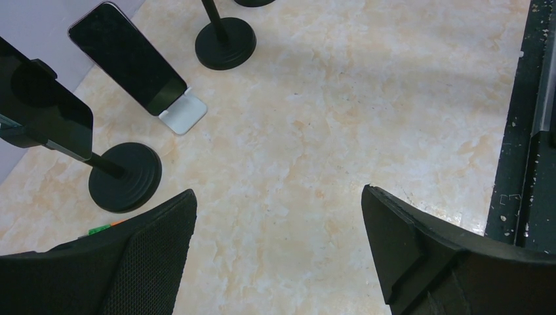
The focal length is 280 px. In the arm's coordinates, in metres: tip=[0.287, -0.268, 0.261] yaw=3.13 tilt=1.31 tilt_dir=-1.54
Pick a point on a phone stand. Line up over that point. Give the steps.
Phone stand: pixel (226, 39)
Where the gripper would land: (313, 250)
Offset right in the picture ≈ -0.134 m
Offset up in the picture ≈ 0.357 m
Picture right, in the arm's axes = (cos(yaw), sin(yaw)) = (cos(3.13), sin(3.13)) = (-1.000, 0.012)
Picture up, in the arm's axes = (-sin(yaw), cos(yaw)) = (-0.012, -1.000)
Move = offset right × picture right + offset up × picture up = -0.134 × (-1.000, 0.012) + 0.357 × (-0.012, -1.000) = (0.130, -0.359) m
Target = tip + move = (0.287, -0.268) + (0.130, -0.359) = (0.417, -0.627) m
Distance to move = √(0.130² + (-0.359)²) = 0.382 m
Already lined up (within 0.02 m)? 0.382 ≥ 0.02, so no
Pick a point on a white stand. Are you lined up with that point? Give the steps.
White stand: pixel (186, 111)
Where the gripper would land: (313, 250)
Offset right in the picture ≈ -0.197 m
Offset up in the picture ≈ 0.220 m
Picture right, in the arm's axes = (cos(yaw), sin(yaw)) = (cos(3.13), sin(3.13)) = (-1.000, 0.012)
Picture up, in the arm's axes = (-sin(yaw), cos(yaw)) = (-0.012, -1.000)
Move = offset right × picture right + offset up × picture up = -0.197 × (-1.000, 0.012) + 0.220 × (-0.012, -1.000) = (0.194, -0.222) m
Target = tip + move = (0.287, -0.268) + (0.194, -0.222) = (0.481, -0.490) m
Distance to move = √(0.194² + (-0.222)²) = 0.295 m
Lined up (within 0.02 m)? 0.295 ≥ 0.02, so no
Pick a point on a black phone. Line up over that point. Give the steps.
Black phone: pixel (105, 34)
Where the gripper would land: (313, 250)
Offset right in the picture ≈ -0.243 m
Offset up in the picture ≈ 0.249 m
Picture right, in the arm's axes = (cos(yaw), sin(yaw)) = (cos(3.13), sin(3.13)) = (-1.000, 0.012)
Picture up, in the arm's axes = (-sin(yaw), cos(yaw)) = (-0.012, -1.000)
Move = offset right × picture right + offset up × picture up = -0.243 × (-1.000, 0.012) + 0.249 × (-0.012, -1.000) = (0.240, -0.252) m
Target = tip + move = (0.287, -0.268) + (0.240, -0.252) = (0.527, -0.520) m
Distance to move = √(0.240² + (-0.252)²) = 0.348 m
Already lined up (within 0.02 m)? 0.348 ≥ 0.02, so no
